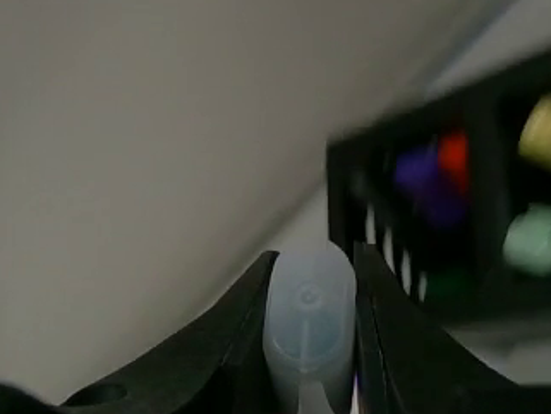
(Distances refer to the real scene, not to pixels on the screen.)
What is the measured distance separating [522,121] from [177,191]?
34.8 cm

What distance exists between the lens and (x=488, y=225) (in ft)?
0.843

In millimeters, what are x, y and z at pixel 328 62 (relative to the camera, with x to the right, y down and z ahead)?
(39, -103, 481)

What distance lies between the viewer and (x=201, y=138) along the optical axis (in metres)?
0.514

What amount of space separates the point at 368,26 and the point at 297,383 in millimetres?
385

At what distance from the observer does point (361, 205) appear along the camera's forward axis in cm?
32.0

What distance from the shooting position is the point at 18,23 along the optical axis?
15.40 inches

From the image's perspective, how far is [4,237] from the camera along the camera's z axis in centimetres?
55.0

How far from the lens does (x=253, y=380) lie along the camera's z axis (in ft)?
0.290

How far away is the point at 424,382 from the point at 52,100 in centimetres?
41.1

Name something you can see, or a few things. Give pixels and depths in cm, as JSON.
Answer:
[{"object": "short pale blue pen", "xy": [311, 332], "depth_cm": 11.4}]

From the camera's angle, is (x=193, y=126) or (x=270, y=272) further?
(x=193, y=126)

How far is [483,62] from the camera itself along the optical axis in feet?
1.425

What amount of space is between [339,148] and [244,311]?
0.764 ft

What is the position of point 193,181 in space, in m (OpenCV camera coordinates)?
(-0.065, -0.021, 0.554)

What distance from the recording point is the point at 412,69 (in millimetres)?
487

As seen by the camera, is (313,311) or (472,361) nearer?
(472,361)
